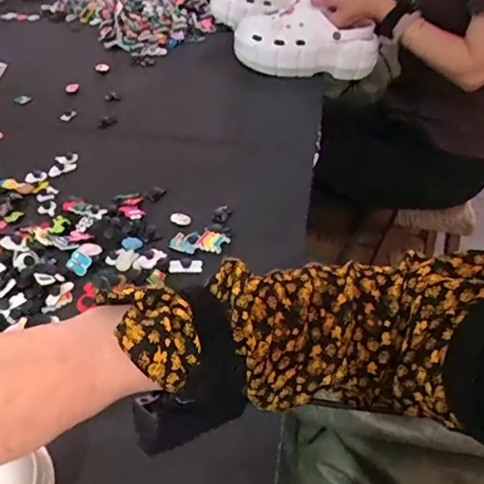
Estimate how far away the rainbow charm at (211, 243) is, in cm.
54.6
